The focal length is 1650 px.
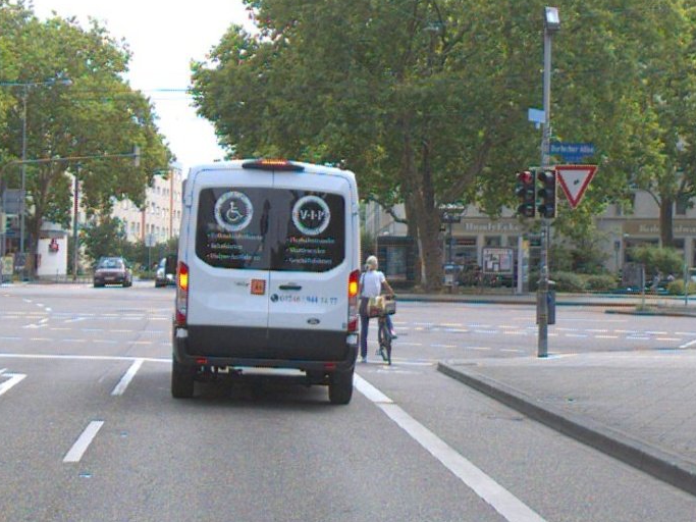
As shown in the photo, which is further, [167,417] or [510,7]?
[510,7]

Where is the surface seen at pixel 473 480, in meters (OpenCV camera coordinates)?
(0.90, 1.51, 11.85)

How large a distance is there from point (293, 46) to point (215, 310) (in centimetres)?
5819

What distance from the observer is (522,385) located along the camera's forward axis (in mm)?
20187

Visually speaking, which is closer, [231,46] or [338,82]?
[338,82]

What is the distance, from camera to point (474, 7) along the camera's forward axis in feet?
225

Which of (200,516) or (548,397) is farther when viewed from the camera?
(548,397)

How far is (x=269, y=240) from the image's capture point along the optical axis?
17.4 metres

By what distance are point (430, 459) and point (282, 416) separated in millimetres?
3542

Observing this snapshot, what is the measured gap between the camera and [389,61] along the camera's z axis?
248 ft

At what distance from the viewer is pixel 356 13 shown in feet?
226

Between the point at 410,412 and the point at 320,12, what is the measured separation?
53269mm

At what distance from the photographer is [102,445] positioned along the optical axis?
13.4 metres

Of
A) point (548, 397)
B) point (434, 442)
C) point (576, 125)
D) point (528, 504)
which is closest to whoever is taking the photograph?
point (528, 504)

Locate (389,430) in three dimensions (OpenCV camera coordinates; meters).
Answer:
(0.39, 1.52, 15.48)

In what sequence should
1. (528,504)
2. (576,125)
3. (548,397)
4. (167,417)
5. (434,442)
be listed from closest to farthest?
1. (528,504)
2. (434,442)
3. (167,417)
4. (548,397)
5. (576,125)

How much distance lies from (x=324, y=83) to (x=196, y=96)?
6653 mm

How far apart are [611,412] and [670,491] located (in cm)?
478

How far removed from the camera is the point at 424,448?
1404 cm

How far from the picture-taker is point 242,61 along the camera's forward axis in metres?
75.3

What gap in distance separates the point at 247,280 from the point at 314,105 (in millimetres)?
53367

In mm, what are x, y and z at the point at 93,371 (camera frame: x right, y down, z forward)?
(-3512, 1452, 22689)

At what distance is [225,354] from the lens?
57.0 ft
